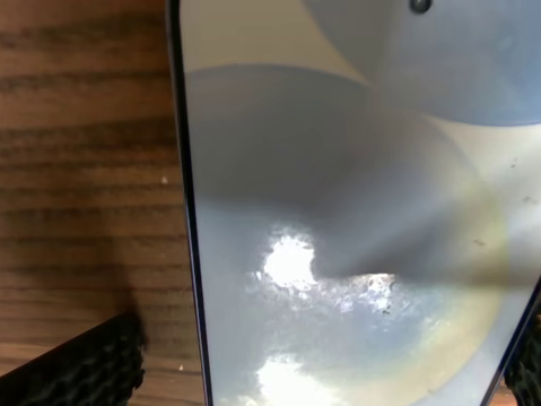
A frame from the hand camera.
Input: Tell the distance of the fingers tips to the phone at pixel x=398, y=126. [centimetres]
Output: 5.9 centimeters
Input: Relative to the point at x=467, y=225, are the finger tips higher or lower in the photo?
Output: lower
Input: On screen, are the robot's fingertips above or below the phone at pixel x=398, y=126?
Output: below
